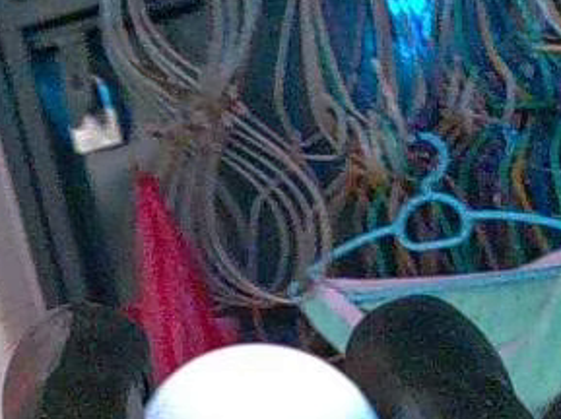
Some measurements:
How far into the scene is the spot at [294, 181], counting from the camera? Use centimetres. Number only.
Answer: 70.9
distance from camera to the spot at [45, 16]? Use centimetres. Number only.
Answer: 73.7
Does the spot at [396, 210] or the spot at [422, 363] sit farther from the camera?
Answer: spot at [396, 210]
